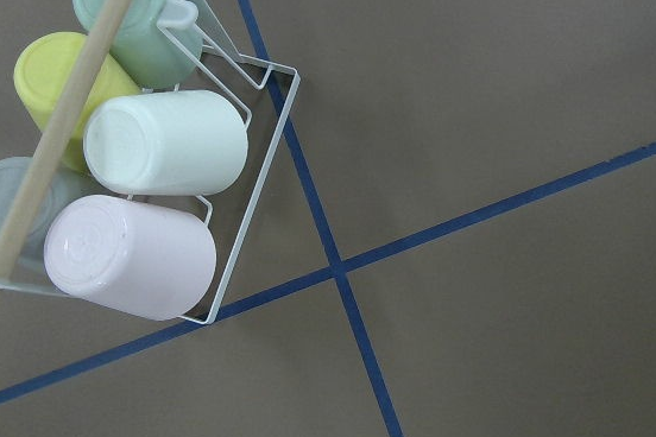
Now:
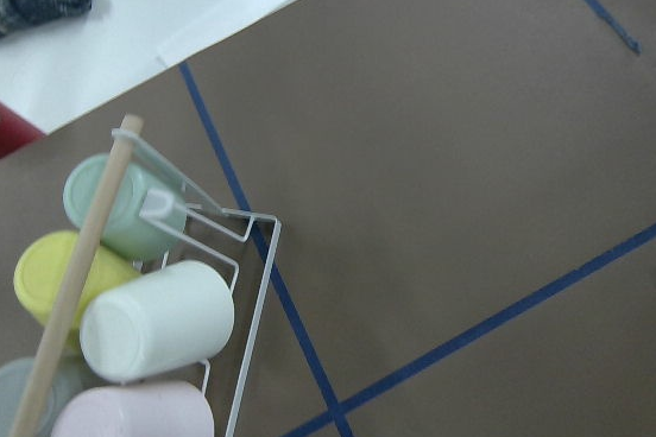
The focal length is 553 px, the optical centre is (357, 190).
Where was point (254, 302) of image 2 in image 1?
[265, 152]
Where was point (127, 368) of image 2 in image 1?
[134, 178]
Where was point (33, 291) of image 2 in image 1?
[36, 88]
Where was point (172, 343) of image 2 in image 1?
[183, 163]
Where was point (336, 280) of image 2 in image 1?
[353, 142]
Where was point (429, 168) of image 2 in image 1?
[466, 37]
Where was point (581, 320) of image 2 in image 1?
[602, 211]
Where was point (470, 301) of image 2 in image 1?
[489, 178]
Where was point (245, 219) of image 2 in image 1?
[262, 67]
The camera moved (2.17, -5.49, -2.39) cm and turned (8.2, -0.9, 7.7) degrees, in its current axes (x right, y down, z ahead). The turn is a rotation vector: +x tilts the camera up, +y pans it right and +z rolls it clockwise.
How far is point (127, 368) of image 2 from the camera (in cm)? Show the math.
In image 1: (134, 178)
Lens distortion: small
Without the rotation = (134, 178) rotated by (-8.2, 0.9, -7.7) degrees = (147, 287)
Shift in y = 287 − 368 = -81 px
Pixels from centre = 287 − 190 = 97 px
Depth = (focal length × move down − pixels from centre × move ahead) ÷ shift = (553 × (-5.49) − 97 × (-2.39)) ÷ (-81) = (-3035.97 − (-231.83)) ÷ (-81) = -2804.14 ÷ (-81) = 34.6 cm
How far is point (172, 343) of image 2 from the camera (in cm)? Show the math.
In image 1: (183, 163)
Lens distortion: small
Without the rotation = (183, 163) rotated by (-8.2, 0.9, -7.7) degrees = (195, 265)
Shift in y = 265 − 343 = -78 px
Pixels from centre = 265 − 190 = 75 px
Depth = (focal length × move down − pixels from centre × move ahead) ÷ shift = (553 × (-5.49) − 75 × (-2.39)) ÷ (-78) = (-3035.97 − (-179.25)) ÷ (-78) = -2856.72 ÷ (-78) = 36.6 cm
